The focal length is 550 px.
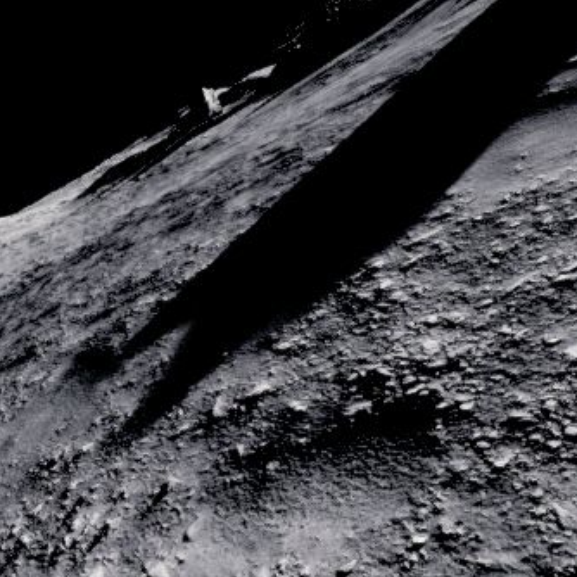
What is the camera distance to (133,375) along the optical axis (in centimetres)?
400

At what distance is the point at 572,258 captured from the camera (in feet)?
7.39

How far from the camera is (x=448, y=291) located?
2581 millimetres

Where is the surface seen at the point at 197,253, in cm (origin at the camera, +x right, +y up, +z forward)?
(-101, 41, 624)

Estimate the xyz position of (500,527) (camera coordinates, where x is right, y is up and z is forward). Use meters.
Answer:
(0.56, -0.63, 1.47)

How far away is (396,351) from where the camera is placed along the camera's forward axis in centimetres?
241

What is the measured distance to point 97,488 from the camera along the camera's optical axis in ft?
9.54

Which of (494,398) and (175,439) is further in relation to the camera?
(175,439)

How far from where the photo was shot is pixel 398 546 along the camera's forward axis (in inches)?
63.0

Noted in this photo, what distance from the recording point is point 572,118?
136 inches

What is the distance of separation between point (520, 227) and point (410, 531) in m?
1.67

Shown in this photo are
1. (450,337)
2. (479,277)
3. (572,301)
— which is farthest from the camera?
(479,277)

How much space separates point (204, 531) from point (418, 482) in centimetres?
88

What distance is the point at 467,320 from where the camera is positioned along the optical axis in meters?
2.31

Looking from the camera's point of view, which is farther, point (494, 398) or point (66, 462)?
point (66, 462)

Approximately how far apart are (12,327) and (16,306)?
9.69 feet

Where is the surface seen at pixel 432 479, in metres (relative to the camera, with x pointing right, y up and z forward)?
(0.45, -0.59, 1.73)

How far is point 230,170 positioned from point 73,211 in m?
28.1

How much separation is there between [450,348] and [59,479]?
238cm

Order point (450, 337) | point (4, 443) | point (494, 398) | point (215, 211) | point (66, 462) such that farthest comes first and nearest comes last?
point (215, 211) → point (4, 443) → point (66, 462) → point (450, 337) → point (494, 398)

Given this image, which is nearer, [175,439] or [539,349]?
[539,349]

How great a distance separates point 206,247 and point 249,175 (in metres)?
3.20

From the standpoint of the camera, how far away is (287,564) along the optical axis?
1.78m
